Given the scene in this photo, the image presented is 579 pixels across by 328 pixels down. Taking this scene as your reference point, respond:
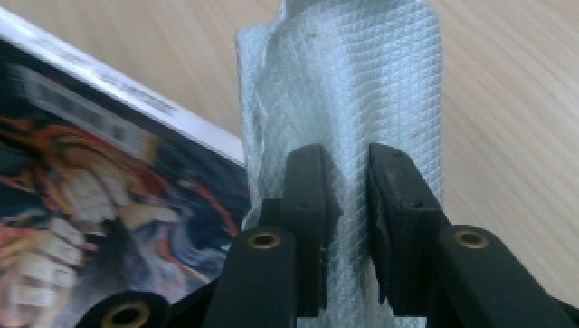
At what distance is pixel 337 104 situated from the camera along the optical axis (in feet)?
0.309

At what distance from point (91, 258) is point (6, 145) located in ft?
0.186

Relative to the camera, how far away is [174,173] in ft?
0.438

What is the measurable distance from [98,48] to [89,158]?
13.5 centimetres

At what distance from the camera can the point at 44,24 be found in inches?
10.30

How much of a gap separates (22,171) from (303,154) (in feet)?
0.422

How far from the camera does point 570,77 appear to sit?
0.217 meters

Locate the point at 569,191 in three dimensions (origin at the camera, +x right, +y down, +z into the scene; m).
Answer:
(0.139, 0.014, 0.188)

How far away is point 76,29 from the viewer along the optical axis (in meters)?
0.257

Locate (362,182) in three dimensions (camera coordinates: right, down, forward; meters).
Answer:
(0.017, 0.004, 0.092)

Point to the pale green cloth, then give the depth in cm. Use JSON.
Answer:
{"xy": [351, 80], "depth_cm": 9.6}

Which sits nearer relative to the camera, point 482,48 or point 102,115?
point 102,115

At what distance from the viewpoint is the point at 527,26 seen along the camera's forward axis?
236 mm

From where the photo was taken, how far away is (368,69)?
10.0 centimetres

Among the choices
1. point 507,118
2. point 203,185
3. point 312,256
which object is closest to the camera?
point 312,256

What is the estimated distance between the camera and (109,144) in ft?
0.429

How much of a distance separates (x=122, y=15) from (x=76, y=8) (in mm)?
33

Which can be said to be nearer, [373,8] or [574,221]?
[373,8]
